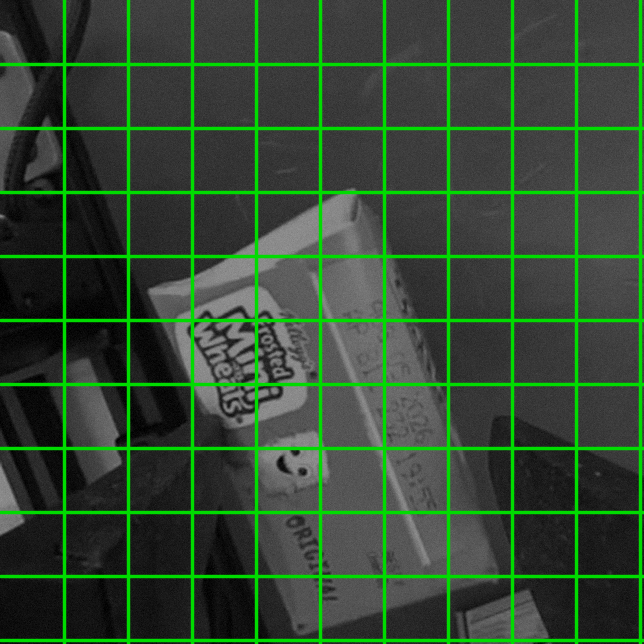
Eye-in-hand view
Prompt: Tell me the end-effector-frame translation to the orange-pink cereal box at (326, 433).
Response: 0.6 centimetres to the left, 0.4 centimetres up, 0.5 centimetres back

